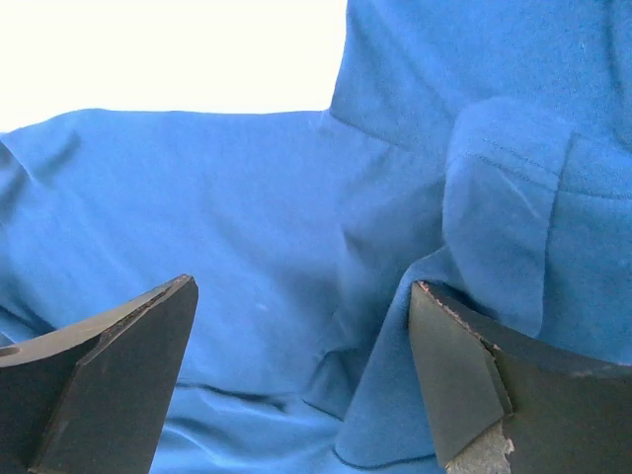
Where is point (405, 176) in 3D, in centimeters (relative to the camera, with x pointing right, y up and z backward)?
(3.7, 2.8, -16.1)

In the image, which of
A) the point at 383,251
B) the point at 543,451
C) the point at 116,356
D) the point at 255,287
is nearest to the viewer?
the point at 543,451

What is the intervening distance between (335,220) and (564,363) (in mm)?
115

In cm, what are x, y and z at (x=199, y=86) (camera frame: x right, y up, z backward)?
(-7.7, 10.4, -25.5)

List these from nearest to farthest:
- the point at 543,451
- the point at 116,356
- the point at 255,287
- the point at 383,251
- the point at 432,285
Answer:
the point at 543,451 < the point at 116,356 < the point at 432,285 < the point at 383,251 < the point at 255,287

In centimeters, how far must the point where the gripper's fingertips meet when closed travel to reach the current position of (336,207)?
4.3

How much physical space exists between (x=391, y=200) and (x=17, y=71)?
1.247 feet

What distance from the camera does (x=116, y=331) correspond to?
92 millimetres

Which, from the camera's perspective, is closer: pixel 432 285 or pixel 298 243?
pixel 432 285

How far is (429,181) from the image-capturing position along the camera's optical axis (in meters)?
0.156

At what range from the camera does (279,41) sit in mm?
225

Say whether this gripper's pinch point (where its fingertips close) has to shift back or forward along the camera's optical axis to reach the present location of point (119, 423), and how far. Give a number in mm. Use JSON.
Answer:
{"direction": "back", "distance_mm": 57}

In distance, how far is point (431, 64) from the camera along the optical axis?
15.2 centimetres

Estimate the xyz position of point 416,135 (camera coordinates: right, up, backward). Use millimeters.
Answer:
(41, 44, -158)

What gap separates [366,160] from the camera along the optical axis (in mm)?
168

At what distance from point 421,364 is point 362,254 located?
56 mm

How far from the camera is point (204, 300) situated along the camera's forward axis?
0.204 metres

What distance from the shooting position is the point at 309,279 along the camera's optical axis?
0.598ft

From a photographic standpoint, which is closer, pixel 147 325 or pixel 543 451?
pixel 543 451

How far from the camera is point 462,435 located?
0.093 meters

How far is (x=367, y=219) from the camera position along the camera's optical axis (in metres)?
0.166

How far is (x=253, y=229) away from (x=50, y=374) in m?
0.128

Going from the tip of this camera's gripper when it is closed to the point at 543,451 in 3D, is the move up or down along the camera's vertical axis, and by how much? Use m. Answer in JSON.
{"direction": "down", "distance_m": 0.019}

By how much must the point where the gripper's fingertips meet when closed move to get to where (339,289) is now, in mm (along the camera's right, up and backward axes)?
(17, -5, -28)

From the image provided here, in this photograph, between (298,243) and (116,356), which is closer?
(116,356)

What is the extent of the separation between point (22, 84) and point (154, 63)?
0.170 m

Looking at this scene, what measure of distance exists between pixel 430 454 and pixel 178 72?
26.8cm
